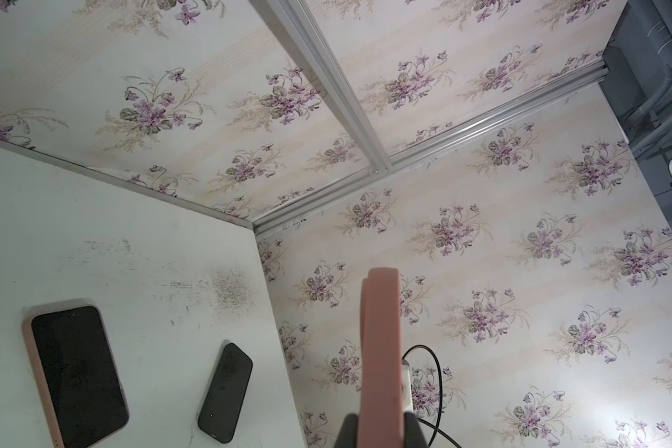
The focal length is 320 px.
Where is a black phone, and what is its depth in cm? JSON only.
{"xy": [219, 417], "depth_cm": 54.0}
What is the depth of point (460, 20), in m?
0.544
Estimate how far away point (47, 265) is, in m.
0.390
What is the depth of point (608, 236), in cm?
75.3
